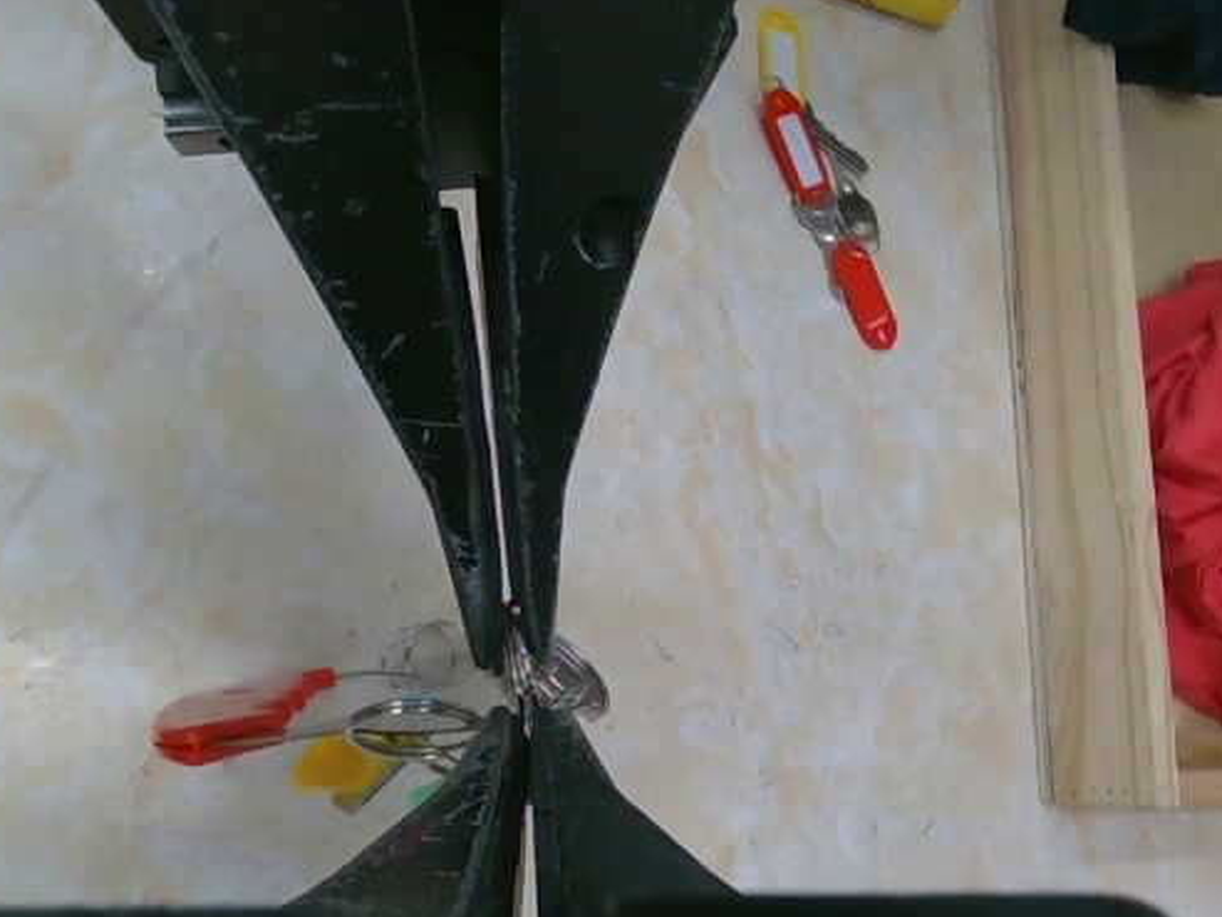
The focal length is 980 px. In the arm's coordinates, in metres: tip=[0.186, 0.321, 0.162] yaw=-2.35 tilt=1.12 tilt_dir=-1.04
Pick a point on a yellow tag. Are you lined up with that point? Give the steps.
Yellow tag: at (784, 55)
Spot straight below the gripper: (291, 743)
Offset right in the image ≈ 0.186 m
Offset up in the image ≈ 0.289 m
Image right, in the arm's axes = (cos(yaw), sin(yaw)) = (cos(-2.35), sin(-2.35)) = (-0.703, -0.711)
Image up, in the arm's axes = (-sin(yaw), cos(yaw)) = (0.711, -0.703)
Move = offset right × image right + offset up × image up = 0.186 × (-0.703, -0.711) + 0.289 × (0.711, -0.703) = (0.075, -0.335) m
Goal = tip + move = (0.186, 0.321) + (0.075, -0.335) = (0.261, -0.014) m
Distance to move = √(0.075² + (-0.335)²) = 0.343 m
Lined up (within 0.02 m)? 0.343 ≥ 0.02, so no
